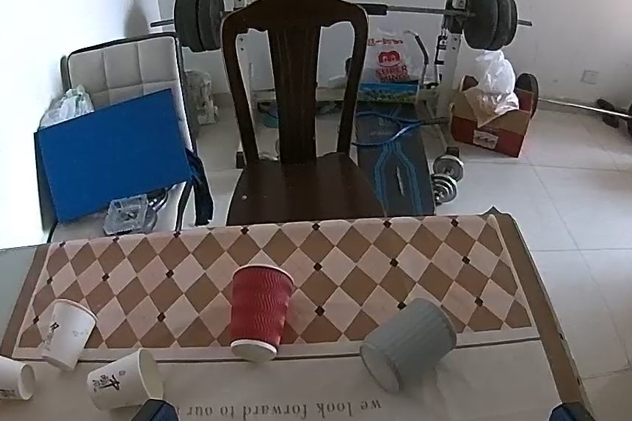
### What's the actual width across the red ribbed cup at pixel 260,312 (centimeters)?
Roughly 7.6 centimeters.

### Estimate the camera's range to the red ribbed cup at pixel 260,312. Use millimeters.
Roughly 580 millimeters.

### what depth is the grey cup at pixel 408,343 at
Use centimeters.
Roughly 54.4 centimeters.

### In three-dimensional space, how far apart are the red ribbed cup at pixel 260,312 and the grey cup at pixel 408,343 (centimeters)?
Roughly 19.6 centimeters.

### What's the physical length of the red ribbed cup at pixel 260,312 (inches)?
Roughly 5.2 inches.

